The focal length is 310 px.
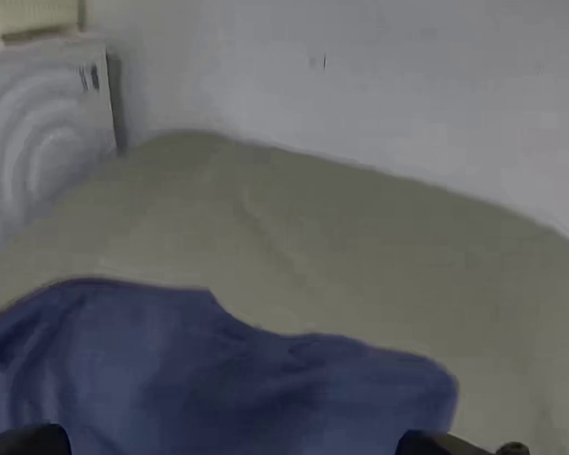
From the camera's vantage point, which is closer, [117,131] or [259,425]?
[259,425]

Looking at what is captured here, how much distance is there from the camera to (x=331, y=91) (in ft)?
2.79

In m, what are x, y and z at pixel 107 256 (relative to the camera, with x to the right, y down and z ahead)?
(-0.235, 0.032, 0.372)

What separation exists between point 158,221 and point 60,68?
537 millimetres

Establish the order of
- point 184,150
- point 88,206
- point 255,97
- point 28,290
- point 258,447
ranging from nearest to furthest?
point 258,447 → point 28,290 → point 88,206 → point 184,150 → point 255,97

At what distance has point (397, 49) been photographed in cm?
75.5

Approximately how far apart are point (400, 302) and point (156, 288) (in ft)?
0.98

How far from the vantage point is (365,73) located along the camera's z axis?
0.81 m

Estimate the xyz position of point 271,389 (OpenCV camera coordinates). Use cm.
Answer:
(-0.8, 13.9, 24.5)

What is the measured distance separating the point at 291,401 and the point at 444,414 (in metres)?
0.16

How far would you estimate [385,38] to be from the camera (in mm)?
745

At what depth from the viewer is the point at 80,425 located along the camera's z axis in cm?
18.7

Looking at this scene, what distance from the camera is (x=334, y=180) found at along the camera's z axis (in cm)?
67.1

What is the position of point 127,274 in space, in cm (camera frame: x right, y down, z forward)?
(-19.2, 5.3, 34.7)

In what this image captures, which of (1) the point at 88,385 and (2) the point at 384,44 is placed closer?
(1) the point at 88,385

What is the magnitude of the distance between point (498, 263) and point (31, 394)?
71.4 cm

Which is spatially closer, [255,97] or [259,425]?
[259,425]

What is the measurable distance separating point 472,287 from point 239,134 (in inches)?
29.01

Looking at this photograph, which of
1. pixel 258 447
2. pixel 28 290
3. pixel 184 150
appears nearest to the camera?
pixel 258 447

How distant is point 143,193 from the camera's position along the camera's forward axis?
0.52 m

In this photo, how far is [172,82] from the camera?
0.90m

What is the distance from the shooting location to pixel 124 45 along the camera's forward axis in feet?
2.75

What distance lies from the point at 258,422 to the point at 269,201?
1.251 feet
